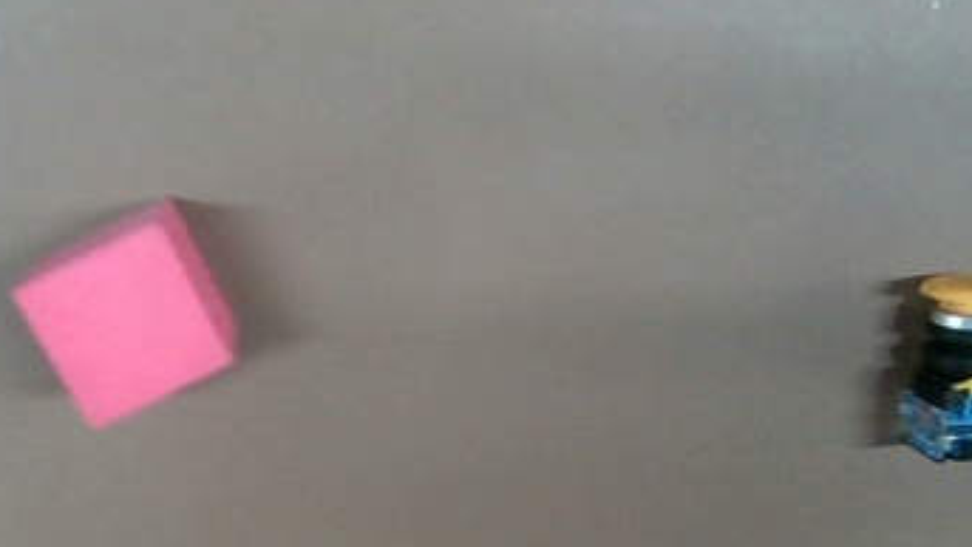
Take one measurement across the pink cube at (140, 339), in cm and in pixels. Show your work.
Real span ≈ 6.4 cm
Edges: (88, 239), (169, 395)
Apparent span = √((169 - 88)² + (395 - 239)²) = 176 px
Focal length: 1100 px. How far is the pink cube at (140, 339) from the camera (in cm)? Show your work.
Depth = focal length · real span / apparent span = 1100 · 6.4 / 176 = 40.0 cm
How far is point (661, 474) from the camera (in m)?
0.512
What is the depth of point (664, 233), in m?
0.475
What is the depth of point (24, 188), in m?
0.439
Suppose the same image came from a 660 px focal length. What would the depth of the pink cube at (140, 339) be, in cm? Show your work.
Depth = focal length · real span / apparent span = 660 · 6.4 / 176 = 24.0 cm
